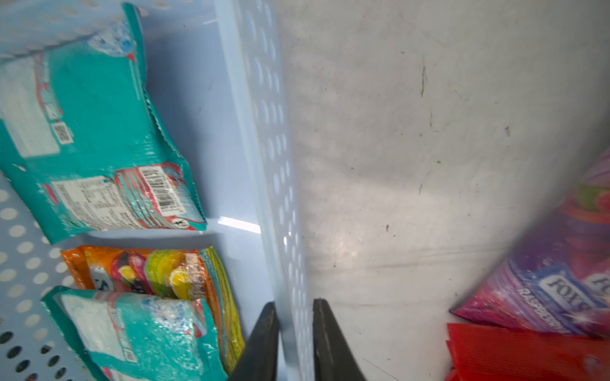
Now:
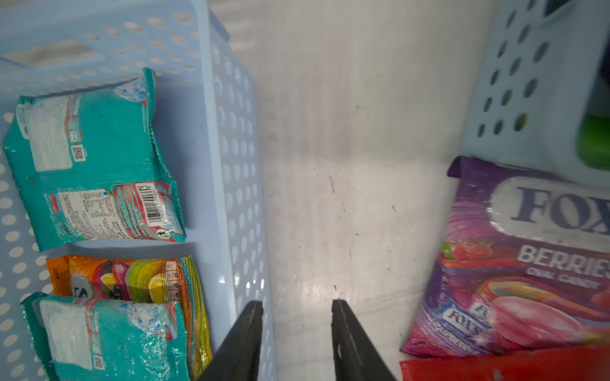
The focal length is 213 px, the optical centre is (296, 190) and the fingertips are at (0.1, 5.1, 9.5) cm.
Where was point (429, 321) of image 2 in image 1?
[513, 286]
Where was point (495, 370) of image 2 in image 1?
[589, 355]
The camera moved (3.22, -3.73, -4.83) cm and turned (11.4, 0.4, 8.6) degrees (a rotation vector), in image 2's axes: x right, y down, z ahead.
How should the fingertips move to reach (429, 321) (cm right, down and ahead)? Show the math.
Match in image 1: (513, 286)
Lens distortion: small
With the camera's turn undone = (513, 286) rotated by (-11.4, -0.4, -8.6) degrees = (548, 303)
Shift in x = 548 - 429 = 119 px
Pixels from centre = 548 - 296 = 252 px
Depth = (focal length * move right - pixels from centre * move ahead) / shift = (213 * 3.22 - 252 * (-4.83)) / 119 = (685.86 - (-1217.16)) / 119 = 1903.02 / 119 = 16.0 cm
Right of the camera: about 10.0 cm
Down from the camera: about 9.1 cm
Offset = (right, down, depth) - fingertips = (10.0, 9.1, 16.0) - (0.1, 5.1, 9.5) = (9.9, 4.0, 6.5) cm
Between the fingers? no
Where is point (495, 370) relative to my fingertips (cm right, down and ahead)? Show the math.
Match in image 1: (589, 355)
Lens distortion: small
With the camera's turn undone = (589, 355) rotated by (-11.4, -0.4, -8.6) degrees = (664, 375)
Shift in x = 664 - 495 = 169 px
Pixels from centre = 664 - 296 = 368 px
Depth = (focal length * move right - pixels from centre * move ahead) / shift = (213 * 3.22 - 368 * (-4.83)) / 169 = (685.86 - (-1777.44)) / 169 = 2463.3 / 169 = 14.6 cm
Right of the camera: about 13.7 cm
Down from the camera: about 11.5 cm
Offset = (right, down, depth) - fingertips = (13.7, 11.5, 14.6) - (0.1, 5.1, 9.5) = (13.6, 6.4, 5.1) cm
Between the fingers? no
